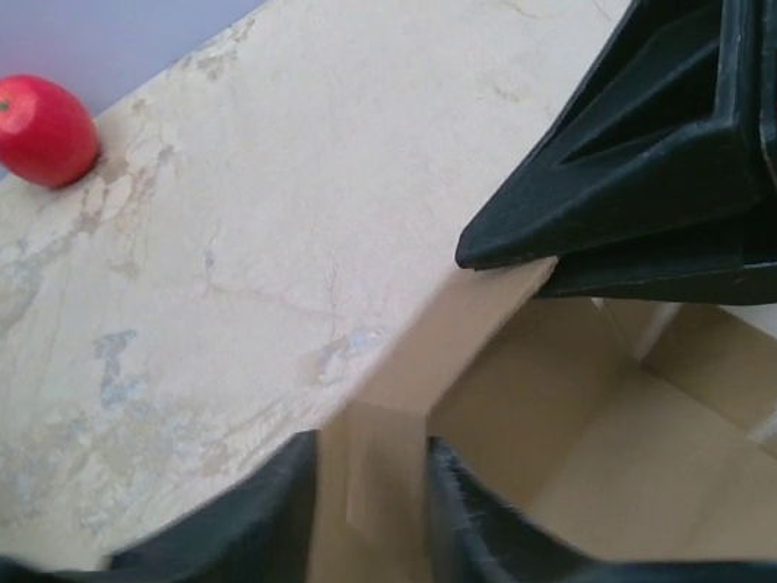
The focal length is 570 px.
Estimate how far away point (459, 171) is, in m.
0.350
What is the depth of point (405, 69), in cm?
40.7
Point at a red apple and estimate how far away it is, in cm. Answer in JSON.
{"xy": [37, 130], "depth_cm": 41.0}
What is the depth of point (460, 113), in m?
0.372
